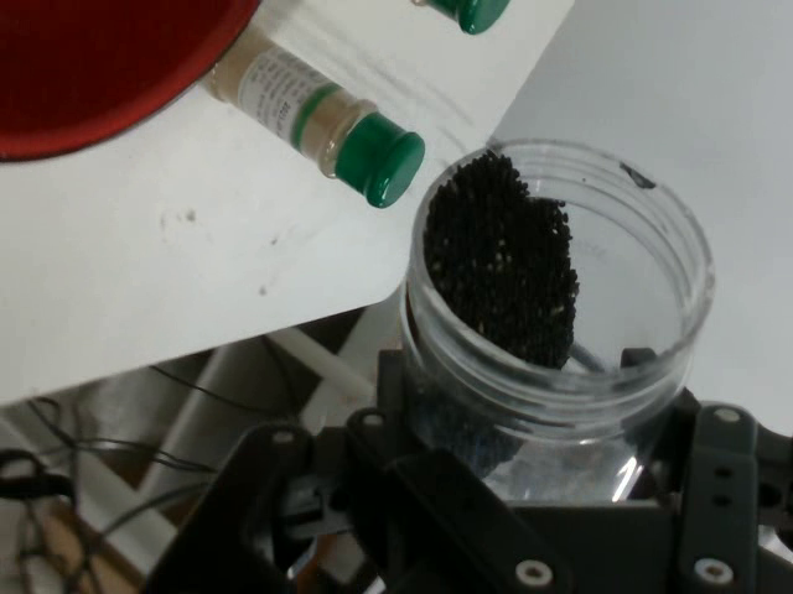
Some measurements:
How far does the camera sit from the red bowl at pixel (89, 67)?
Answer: 22.5 centimeters
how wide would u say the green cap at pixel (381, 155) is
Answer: 3.4 centimeters
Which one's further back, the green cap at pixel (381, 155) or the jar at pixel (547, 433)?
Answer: the green cap
